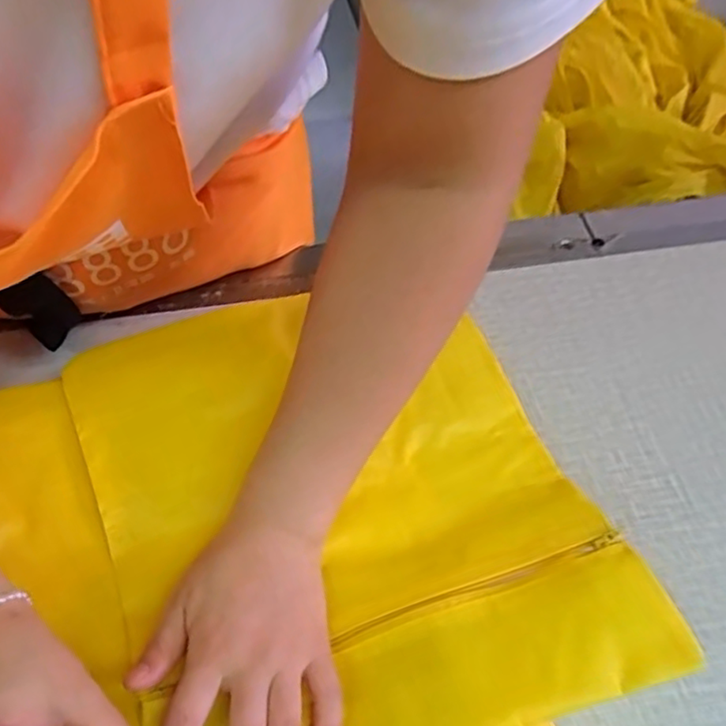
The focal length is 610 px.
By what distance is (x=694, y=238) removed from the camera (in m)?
0.565

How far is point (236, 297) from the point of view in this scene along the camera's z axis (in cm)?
46.8

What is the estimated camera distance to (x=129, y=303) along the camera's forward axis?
40.6cm

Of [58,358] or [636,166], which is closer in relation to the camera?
[58,358]

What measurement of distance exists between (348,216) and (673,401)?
0.873ft

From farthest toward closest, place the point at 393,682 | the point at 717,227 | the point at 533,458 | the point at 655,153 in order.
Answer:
the point at 655,153 → the point at 717,227 → the point at 533,458 → the point at 393,682

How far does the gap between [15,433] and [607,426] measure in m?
0.377

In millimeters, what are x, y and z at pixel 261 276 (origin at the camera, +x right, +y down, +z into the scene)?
(-80, -60, 474)

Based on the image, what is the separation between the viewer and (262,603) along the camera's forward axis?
0.286 metres

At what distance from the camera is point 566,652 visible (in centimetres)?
29.1

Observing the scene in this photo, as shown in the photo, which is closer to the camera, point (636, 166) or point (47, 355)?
point (47, 355)

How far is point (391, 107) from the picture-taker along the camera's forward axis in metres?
0.301

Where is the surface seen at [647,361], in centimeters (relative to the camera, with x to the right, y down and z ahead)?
(18.5, 0.9, 48.3)

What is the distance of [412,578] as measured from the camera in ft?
1.087

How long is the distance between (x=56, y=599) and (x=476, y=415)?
0.902 feet

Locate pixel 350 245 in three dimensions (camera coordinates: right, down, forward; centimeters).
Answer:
(-1.1, -5.3, 32.5)

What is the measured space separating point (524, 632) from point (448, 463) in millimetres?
111

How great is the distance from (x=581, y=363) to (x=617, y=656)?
8.75 inches

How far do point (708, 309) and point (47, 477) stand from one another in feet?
1.560

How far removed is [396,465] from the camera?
1.249 feet

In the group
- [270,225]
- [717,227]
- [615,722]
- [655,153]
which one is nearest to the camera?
[615,722]

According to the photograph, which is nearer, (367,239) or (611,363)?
(367,239)

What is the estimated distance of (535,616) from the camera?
305 mm
